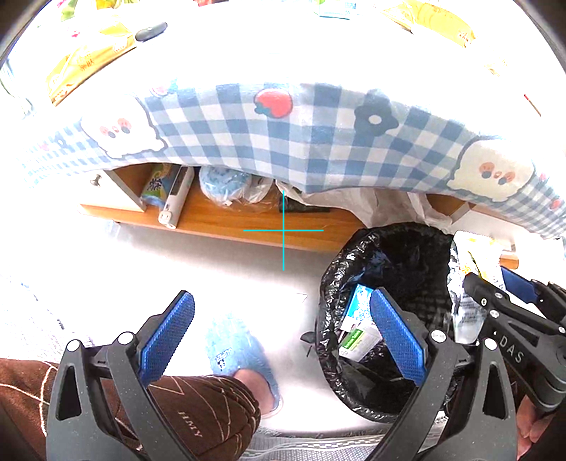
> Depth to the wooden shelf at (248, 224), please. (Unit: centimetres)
About 39.1 cm
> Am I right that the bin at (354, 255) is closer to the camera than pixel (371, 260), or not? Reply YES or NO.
YES
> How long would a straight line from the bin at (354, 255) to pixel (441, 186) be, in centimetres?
About 13.8 cm
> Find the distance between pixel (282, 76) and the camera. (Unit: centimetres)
About 10.0 cm
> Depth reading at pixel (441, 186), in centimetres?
About 15.5 cm
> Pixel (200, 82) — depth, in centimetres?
About 10.5 cm
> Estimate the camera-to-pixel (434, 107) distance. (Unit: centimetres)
About 9.2 cm
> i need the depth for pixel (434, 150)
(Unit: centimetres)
About 12.1 cm
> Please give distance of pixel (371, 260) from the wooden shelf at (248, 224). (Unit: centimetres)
About 22.6 cm
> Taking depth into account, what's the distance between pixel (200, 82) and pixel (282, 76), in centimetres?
About 5.1 cm
